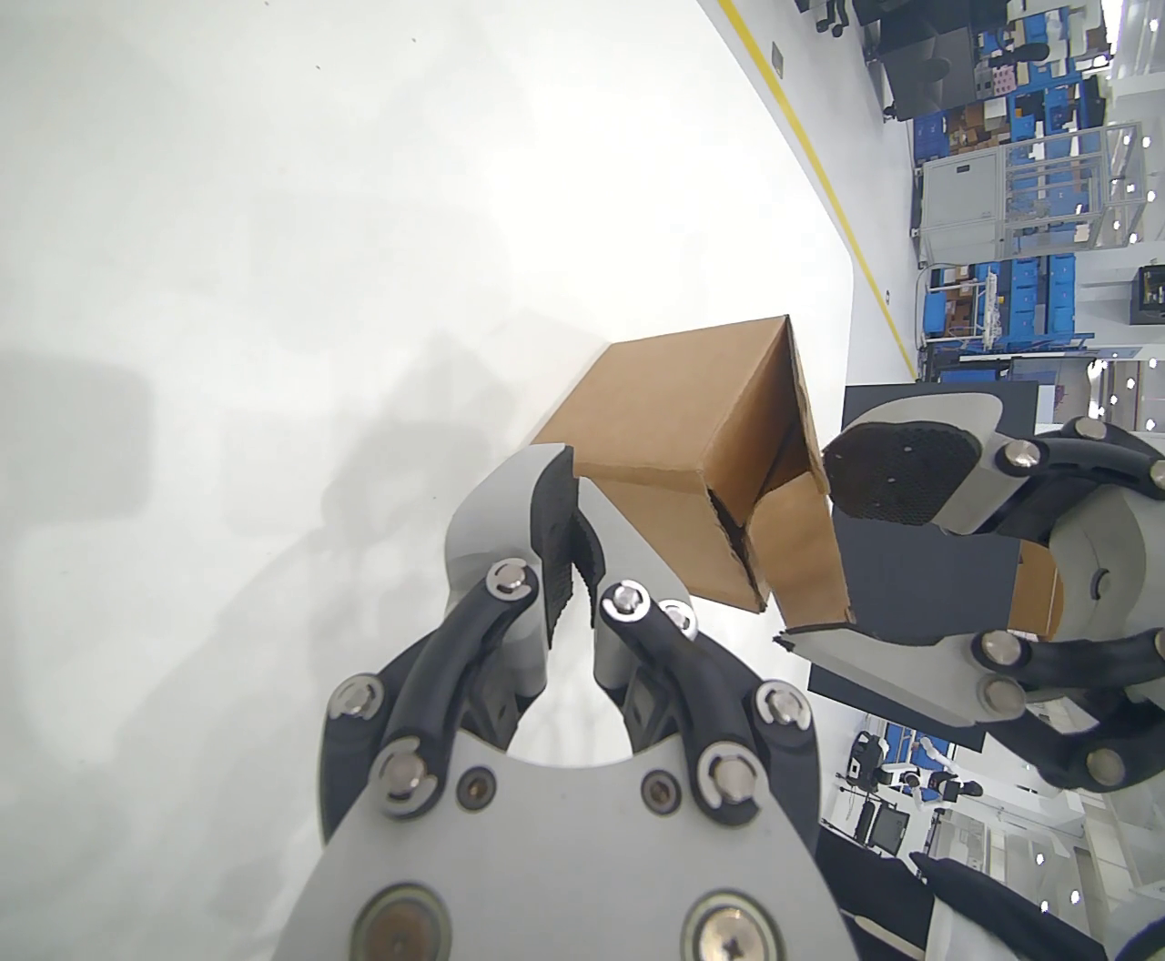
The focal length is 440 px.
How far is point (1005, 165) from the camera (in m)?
4.019
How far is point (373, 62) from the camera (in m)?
0.120
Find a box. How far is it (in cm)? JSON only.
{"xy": [693, 429], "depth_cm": 13.9}
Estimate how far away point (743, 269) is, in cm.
30.1
